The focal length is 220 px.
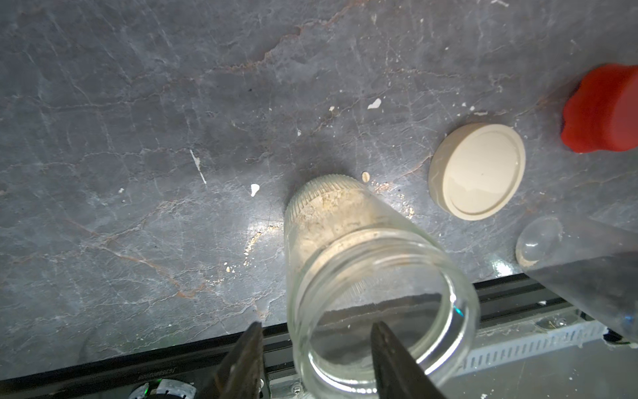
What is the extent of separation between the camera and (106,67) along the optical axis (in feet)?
0.476

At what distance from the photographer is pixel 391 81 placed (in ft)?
0.575

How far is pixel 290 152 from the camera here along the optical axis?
7.06 inches

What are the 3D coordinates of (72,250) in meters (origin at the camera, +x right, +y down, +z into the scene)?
(-0.194, 0.036, 0.176)

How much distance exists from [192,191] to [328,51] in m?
0.144

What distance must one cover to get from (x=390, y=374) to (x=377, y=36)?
19.1 cm

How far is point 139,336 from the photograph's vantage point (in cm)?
20.9

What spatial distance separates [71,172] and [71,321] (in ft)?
0.421

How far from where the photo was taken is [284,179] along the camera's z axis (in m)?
0.185

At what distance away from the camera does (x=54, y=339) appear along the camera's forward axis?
0.645ft

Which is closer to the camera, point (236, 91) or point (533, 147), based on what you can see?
point (236, 91)

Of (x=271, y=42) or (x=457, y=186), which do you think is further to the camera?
(x=457, y=186)

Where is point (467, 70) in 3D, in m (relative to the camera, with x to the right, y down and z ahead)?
(0.123, -0.101, 0.182)

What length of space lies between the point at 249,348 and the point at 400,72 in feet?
0.635

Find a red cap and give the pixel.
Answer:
(601, 111)

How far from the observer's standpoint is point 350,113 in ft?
0.582

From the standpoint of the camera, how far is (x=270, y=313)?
22.3cm

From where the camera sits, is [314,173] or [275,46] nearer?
[275,46]
